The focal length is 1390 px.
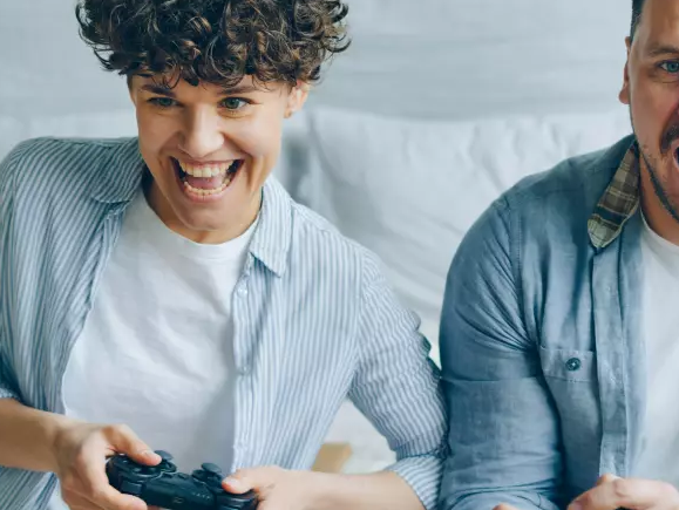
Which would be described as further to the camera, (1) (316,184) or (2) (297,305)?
(1) (316,184)

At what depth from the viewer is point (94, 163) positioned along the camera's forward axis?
1.31m

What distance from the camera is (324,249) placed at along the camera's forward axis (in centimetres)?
131

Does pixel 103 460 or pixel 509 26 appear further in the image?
pixel 509 26

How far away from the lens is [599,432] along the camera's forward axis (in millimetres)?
1314

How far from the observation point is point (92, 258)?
1.26 metres

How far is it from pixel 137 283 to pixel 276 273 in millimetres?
129

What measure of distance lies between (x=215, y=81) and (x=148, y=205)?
0.17 m

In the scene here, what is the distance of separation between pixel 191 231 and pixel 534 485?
1.33 feet

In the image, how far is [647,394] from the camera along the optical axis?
1303mm

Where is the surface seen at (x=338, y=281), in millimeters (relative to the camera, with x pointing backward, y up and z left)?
(-1306, -25, 1)

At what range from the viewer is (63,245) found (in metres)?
1.26

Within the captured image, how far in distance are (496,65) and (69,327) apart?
57.9 inches

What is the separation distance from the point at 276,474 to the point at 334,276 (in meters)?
0.22

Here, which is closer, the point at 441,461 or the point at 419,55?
the point at 441,461

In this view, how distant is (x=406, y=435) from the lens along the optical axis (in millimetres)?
1352

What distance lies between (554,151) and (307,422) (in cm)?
119

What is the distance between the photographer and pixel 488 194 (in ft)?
7.69

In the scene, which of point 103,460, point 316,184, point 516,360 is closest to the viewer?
point 103,460

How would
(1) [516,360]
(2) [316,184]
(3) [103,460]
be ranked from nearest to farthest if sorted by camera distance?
(3) [103,460]
(1) [516,360]
(2) [316,184]

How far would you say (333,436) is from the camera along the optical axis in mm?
1964

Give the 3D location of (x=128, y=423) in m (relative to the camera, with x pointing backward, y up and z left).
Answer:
(-1.27, -0.16, 0.19)

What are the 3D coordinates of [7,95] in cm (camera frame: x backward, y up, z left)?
(-261, 30, 63)
